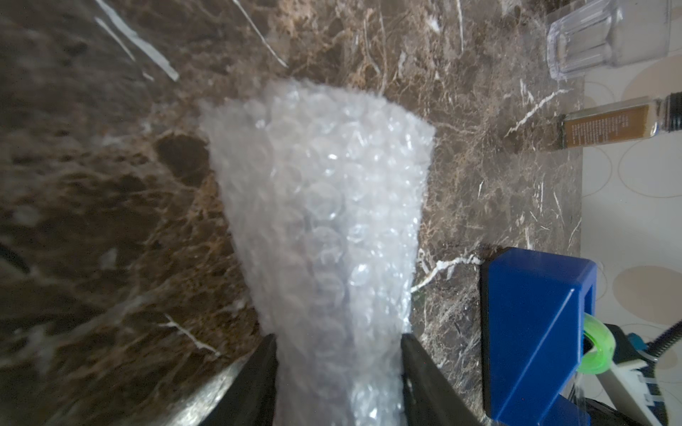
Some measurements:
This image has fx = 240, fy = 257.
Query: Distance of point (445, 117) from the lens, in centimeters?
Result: It's about 17.6 centimeters away.
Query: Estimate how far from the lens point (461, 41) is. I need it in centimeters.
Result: I'd say 18.4 centimeters.
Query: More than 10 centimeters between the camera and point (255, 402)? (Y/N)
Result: N
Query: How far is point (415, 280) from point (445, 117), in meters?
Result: It's about 0.114 meters.
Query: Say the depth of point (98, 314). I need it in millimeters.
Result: 73 millimeters.
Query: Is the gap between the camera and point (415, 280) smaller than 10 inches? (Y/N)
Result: Y
